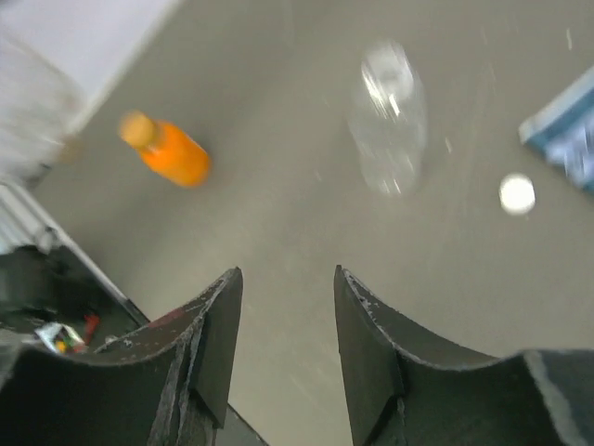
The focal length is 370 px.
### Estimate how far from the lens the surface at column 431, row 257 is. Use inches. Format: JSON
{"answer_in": 16.0}

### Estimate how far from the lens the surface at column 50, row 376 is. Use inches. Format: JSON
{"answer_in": 1.4}

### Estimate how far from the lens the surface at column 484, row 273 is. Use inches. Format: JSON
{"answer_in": 15.3}

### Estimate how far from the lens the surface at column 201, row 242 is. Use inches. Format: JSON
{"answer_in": 19.3}

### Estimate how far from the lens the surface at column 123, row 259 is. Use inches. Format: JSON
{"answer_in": 20.4}

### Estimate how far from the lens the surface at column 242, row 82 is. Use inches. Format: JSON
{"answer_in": 21.2}

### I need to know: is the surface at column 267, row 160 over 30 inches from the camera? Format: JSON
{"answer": false}

